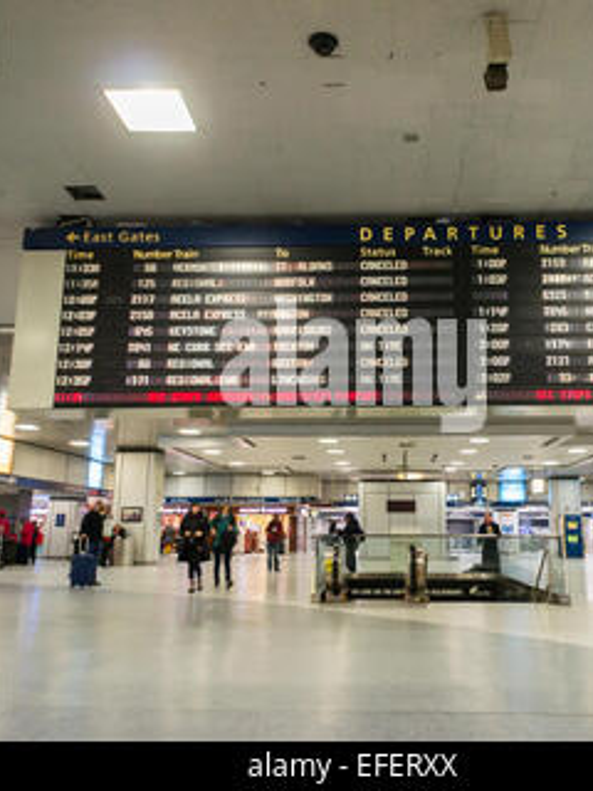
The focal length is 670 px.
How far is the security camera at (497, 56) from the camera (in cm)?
321.5
